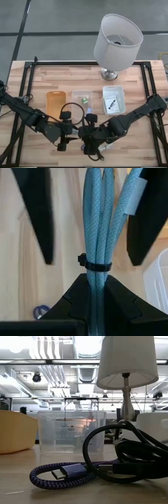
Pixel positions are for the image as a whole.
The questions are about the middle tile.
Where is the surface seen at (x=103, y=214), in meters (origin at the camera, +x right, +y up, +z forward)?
(0.009, 0.017, 0.086)

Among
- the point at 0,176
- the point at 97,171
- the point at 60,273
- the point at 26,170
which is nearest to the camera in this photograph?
the point at 26,170

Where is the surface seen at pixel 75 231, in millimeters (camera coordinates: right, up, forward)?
(-16, 38, 350)

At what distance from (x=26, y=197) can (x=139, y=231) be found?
0.051m

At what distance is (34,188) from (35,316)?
10.49 inches

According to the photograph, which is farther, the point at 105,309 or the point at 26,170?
the point at 105,309

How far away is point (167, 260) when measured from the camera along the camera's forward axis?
1.129 ft

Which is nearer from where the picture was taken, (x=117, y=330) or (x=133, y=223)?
(x=117, y=330)

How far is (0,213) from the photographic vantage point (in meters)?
0.354

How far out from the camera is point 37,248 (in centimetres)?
33.5

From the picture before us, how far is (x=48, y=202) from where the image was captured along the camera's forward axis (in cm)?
7.1

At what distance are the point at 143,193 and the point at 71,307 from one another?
5.9 centimetres

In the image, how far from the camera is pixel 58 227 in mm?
351

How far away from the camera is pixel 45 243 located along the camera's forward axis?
8.0 centimetres

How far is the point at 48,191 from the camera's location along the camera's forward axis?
0.233 feet

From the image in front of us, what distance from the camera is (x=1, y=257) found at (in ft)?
1.064

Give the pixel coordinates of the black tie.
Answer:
[93,266]
